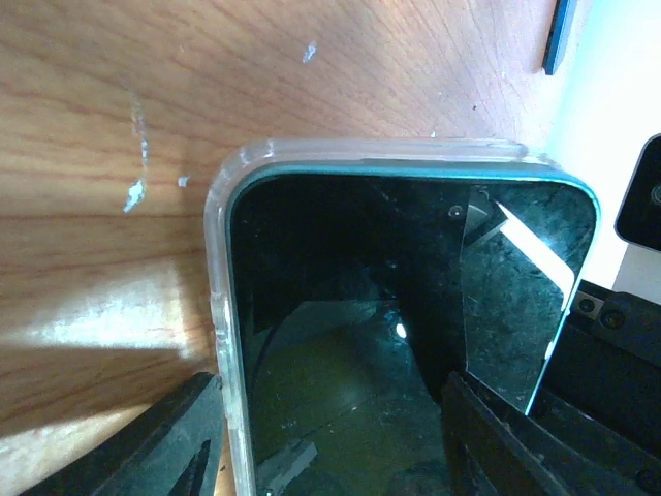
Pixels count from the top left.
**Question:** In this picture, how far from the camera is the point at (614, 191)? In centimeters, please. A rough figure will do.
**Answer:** Roughly 67cm from the viewpoint.

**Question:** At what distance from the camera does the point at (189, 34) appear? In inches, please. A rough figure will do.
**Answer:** The camera is 3in from the point at (189, 34).

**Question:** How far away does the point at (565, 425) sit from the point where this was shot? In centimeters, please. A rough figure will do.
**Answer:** 16cm, roughly.

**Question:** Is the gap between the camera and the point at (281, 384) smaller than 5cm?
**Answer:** Nope.

